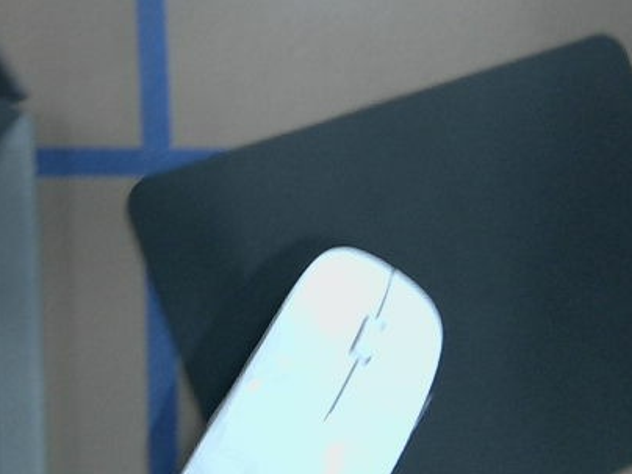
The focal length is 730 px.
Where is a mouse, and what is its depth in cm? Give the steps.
Position in the image: (291, 462)
Edge pixels: (238, 379), (393, 467)
Apparent size = √((393 − 238)² + (467 − 379)²) = 178 px
True size ≈ 6.6 cm
Distance = focal length × true size ÷ apparent size = 730 × 6.6 ÷ 178 = 27.1 cm
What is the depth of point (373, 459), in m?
0.262
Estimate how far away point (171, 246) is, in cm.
25.5
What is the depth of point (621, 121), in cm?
30.3
